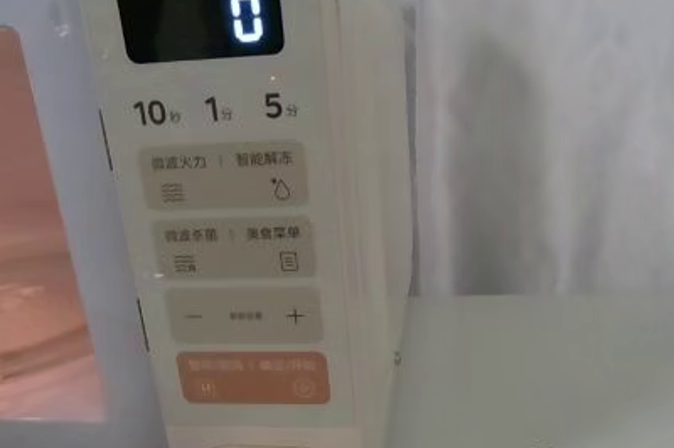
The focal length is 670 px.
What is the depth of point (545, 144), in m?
0.545
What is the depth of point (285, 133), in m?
0.217
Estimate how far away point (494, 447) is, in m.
0.345
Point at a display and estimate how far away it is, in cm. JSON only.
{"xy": [216, 17], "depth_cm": 20.6}
